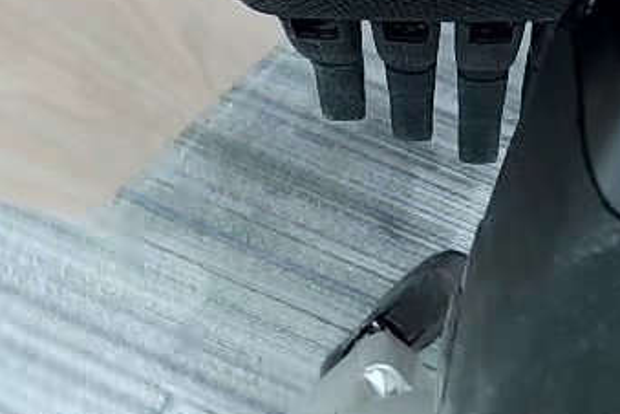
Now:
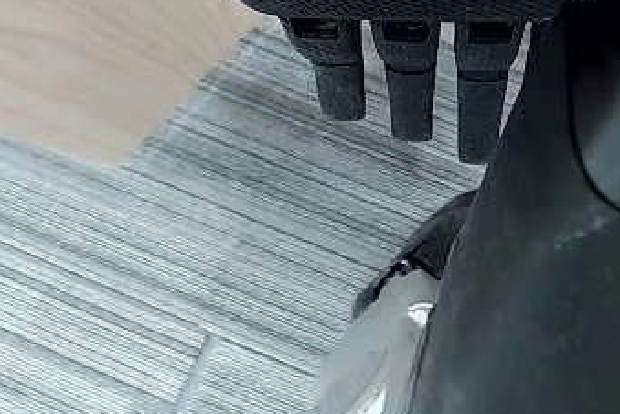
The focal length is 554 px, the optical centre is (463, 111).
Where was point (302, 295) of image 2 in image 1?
[269, 356]
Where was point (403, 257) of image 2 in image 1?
[374, 318]
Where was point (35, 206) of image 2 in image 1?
[0, 257]
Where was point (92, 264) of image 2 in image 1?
[54, 319]
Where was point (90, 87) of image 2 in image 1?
[61, 142]
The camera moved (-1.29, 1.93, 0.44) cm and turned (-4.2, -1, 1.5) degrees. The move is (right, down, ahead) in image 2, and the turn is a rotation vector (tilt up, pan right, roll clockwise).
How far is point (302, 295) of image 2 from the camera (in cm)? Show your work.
Match in image 1: (269, 356)
Lens distortion: small
Without the rotation = (269, 356) rotated by (4.2, 1, -1.5) degrees = (291, 312)
Shift in y = 312 - 295 = 17 px
Pixels from centre = 312 - 111 = 201 px
Depth = (focal length * move down - pixels from centre * move ahead) / shift = (554 * 1.93 - 201 * 0.44) / 17 = (1069.22 - 88.44) / 17 = 980.78 / 17 = 57.7 cm
